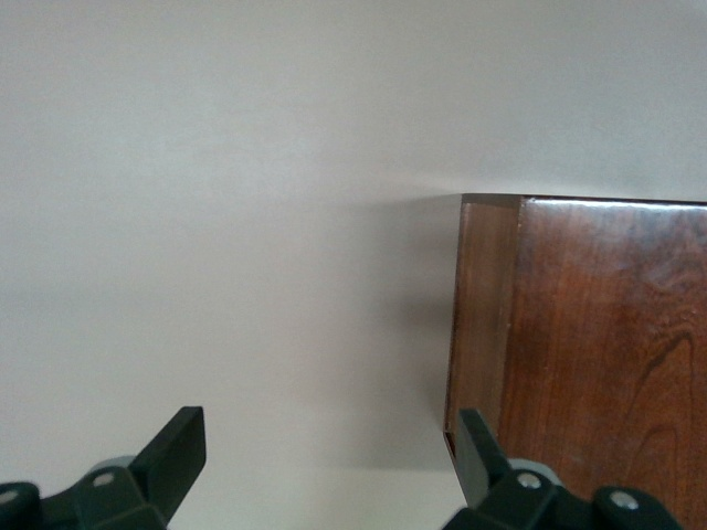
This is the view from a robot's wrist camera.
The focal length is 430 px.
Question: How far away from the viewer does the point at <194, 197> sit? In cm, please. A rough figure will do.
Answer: 57

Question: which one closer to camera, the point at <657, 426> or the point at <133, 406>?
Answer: point at <657, 426>

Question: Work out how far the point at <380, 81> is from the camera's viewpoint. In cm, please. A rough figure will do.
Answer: 55

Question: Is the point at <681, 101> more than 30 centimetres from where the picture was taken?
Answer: Yes.

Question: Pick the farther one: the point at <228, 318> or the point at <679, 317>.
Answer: point at <228, 318>

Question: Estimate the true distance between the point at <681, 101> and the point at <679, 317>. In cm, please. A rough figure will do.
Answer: 34

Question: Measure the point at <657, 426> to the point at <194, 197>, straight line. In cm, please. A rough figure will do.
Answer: 58

